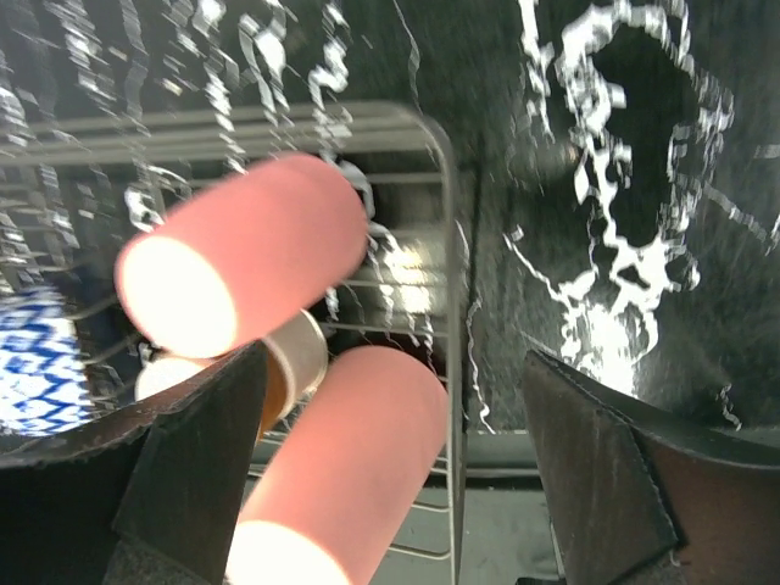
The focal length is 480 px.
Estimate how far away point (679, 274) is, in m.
0.235
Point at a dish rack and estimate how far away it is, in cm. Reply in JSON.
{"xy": [85, 183], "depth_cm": 36.5}
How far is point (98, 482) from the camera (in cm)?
6.8
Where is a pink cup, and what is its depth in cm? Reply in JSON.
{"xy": [323, 514], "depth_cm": 18.9}
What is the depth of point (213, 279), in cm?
17.6
